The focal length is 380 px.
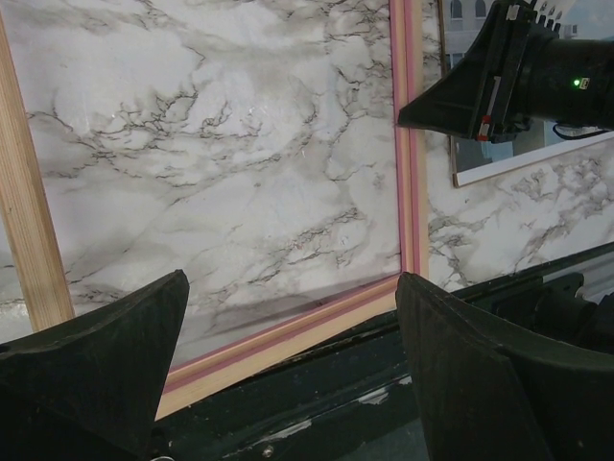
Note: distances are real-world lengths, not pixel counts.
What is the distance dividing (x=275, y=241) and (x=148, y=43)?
18.0 centimetres

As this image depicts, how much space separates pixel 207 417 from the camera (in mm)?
333

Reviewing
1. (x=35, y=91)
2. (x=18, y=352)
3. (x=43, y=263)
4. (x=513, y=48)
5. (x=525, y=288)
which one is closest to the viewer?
(x=18, y=352)

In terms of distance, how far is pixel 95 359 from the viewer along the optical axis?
0.275 ft

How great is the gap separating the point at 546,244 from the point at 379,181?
30.9cm

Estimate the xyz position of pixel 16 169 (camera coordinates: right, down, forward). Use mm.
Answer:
(-161, -36, 205)

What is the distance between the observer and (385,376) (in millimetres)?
422

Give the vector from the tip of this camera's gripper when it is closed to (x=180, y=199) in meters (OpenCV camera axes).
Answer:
(-0.094, -0.047, 0.143)

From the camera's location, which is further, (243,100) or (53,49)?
(243,100)

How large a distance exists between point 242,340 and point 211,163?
0.153m

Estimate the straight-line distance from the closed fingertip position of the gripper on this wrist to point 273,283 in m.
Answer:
0.195

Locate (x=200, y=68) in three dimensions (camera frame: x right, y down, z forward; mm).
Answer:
(-83, -126, 284)

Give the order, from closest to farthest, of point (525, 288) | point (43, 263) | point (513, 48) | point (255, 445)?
point (43, 263), point (513, 48), point (255, 445), point (525, 288)

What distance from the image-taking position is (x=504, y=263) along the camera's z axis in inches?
19.20

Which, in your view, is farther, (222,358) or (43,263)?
(222,358)

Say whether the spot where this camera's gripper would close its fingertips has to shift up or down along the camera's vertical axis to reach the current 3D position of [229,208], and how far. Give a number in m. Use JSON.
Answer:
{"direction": "up", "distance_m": 0.040}

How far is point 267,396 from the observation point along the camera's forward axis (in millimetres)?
356

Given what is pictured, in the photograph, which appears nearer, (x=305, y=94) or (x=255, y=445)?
(x=305, y=94)

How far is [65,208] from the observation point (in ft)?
0.848

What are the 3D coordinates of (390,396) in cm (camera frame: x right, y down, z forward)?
(9.3, 18.3, 42.6)

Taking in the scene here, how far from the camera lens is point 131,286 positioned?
28.6cm

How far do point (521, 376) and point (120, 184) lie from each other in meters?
0.277

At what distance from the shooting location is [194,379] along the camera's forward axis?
0.293 metres

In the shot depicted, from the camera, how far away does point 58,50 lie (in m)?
0.243

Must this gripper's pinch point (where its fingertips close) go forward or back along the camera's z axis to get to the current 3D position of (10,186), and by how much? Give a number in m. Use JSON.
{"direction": "forward", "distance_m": 0.056}

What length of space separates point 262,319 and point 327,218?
0.363 feet

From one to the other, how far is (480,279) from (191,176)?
1.212ft
